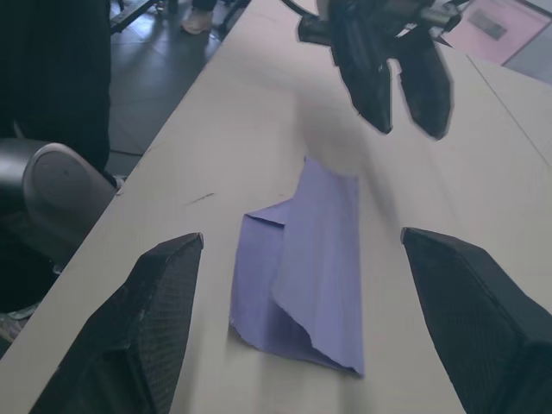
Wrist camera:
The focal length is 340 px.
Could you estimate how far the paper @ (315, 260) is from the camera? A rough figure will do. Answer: 19 centimetres.
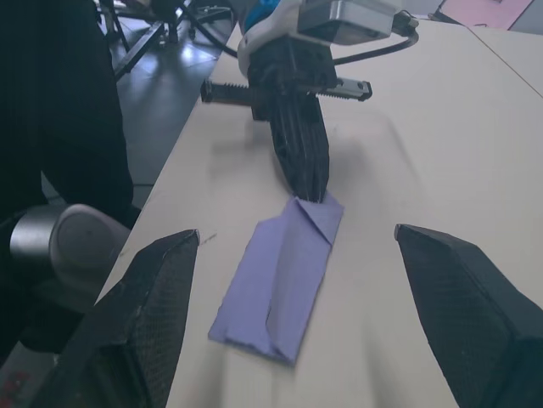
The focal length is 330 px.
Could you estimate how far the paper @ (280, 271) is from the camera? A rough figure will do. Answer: 17 centimetres.
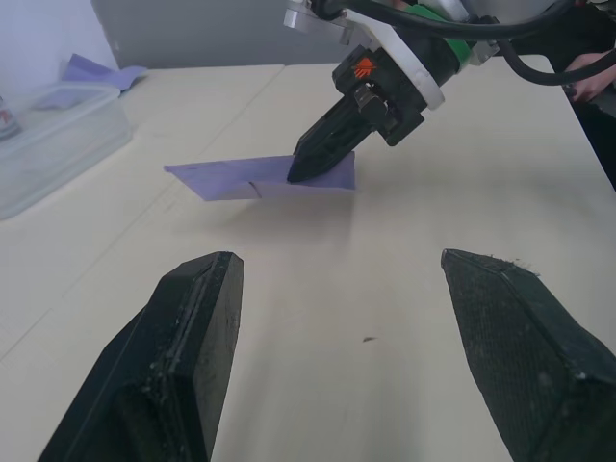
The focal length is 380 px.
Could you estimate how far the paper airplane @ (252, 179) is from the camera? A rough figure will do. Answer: 27 centimetres.
